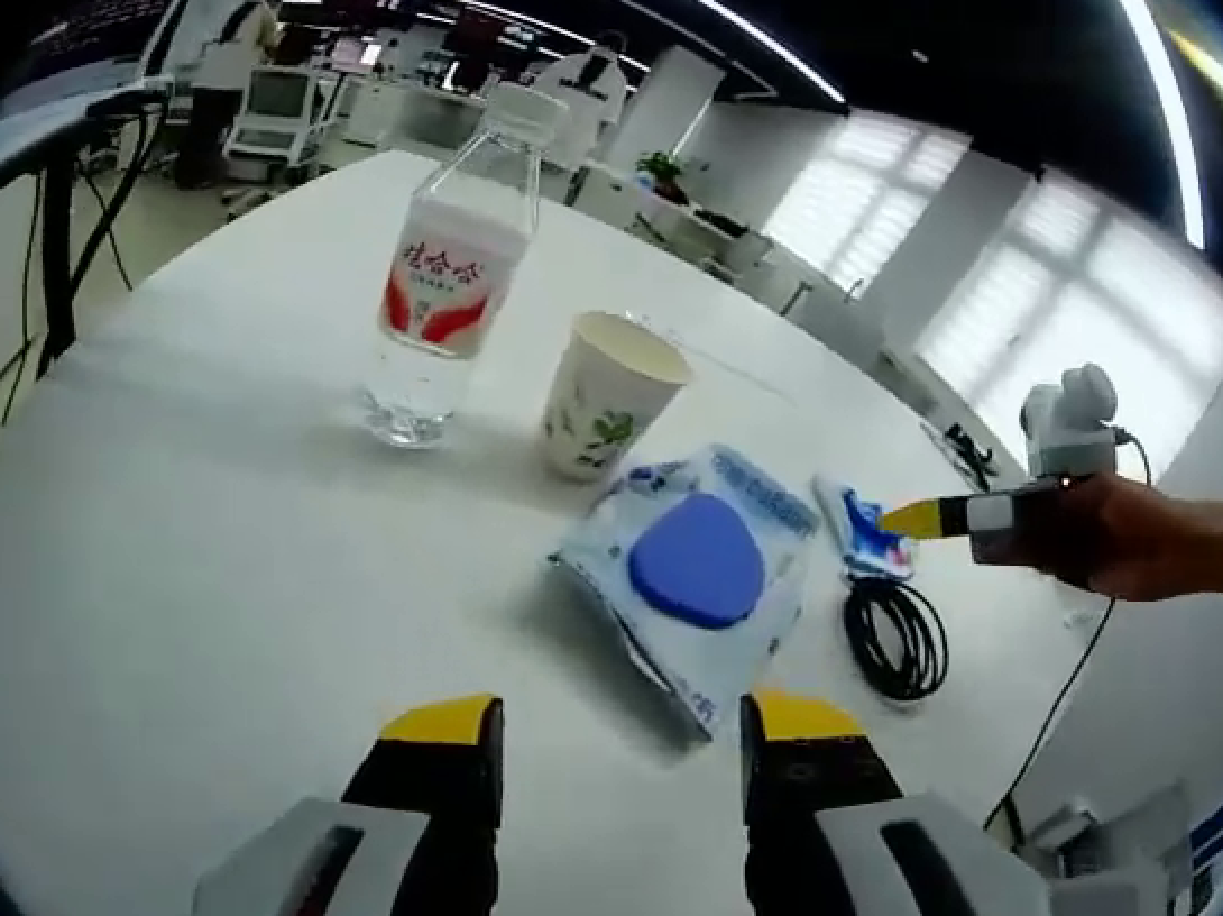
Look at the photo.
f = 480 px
Rejecting the object shown higher in the frame, which of the paper cup or the blue tissue pack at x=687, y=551 would be chosen?
Answer: the blue tissue pack
If someone viewed this photo upside down, would the blue tissue pack look higher than the paper cup to them?
Answer: yes
